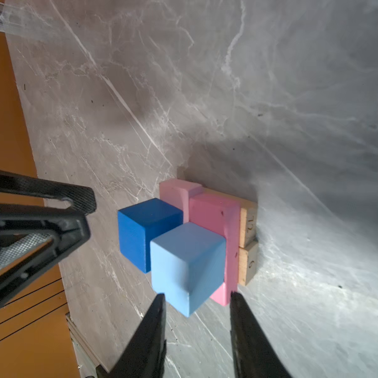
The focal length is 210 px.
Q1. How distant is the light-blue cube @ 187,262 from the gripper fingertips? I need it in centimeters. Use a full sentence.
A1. Measured from the fingertips, the light-blue cube @ 187,262 is 1.7 centimeters away.

